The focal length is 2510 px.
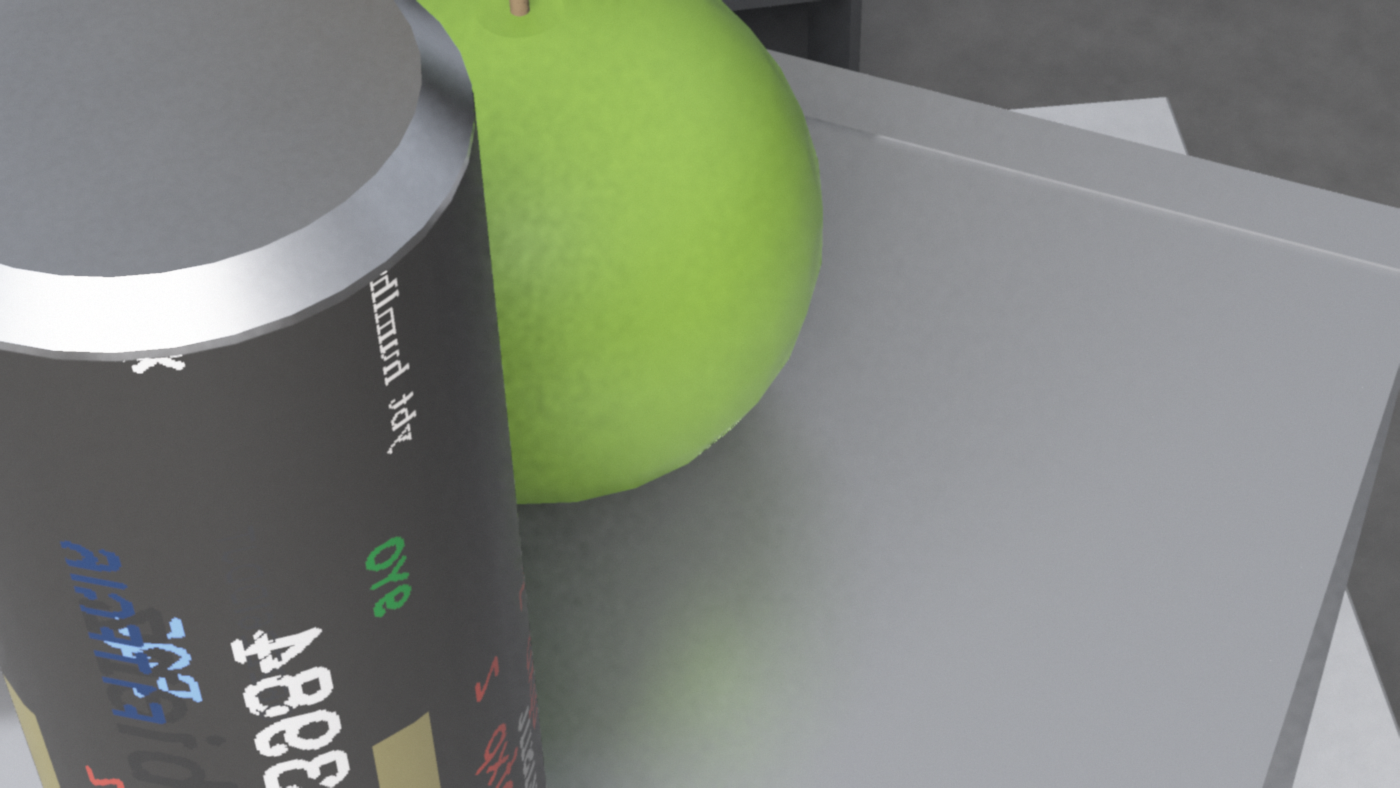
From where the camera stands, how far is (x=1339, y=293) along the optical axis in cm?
38.0

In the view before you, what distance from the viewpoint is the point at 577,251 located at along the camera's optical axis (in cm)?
30.4

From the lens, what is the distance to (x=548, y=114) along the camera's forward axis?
1.003ft

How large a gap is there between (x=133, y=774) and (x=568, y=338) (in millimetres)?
92

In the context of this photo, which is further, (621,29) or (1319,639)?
(1319,639)

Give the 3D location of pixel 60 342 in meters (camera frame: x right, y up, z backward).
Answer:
(-0.049, 0.004, -0.192)

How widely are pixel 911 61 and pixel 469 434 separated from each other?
2.389 metres

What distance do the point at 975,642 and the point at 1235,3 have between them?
2.398m

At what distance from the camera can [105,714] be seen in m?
0.228

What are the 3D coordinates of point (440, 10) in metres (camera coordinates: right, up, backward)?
(-0.033, 0.049, -0.317)

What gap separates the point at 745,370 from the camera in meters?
0.324

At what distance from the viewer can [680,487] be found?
1.165ft

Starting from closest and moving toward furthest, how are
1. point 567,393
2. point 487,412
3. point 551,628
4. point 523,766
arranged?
point 487,412
point 523,766
point 567,393
point 551,628

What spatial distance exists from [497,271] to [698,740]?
68 millimetres

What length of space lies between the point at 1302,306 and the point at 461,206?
0.203 m

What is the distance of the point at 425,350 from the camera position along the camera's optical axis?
0.209m

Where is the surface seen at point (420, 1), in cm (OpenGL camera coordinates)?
(-3.6, 5.0, -32.0)

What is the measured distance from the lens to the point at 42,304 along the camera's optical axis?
7.57 inches

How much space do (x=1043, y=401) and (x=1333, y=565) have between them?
48 millimetres

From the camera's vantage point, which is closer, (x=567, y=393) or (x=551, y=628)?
(x=567, y=393)

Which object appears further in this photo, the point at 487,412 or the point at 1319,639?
the point at 1319,639

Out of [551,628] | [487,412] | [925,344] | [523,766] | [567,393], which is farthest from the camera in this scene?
[925,344]

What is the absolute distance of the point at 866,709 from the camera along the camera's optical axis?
1.076 feet
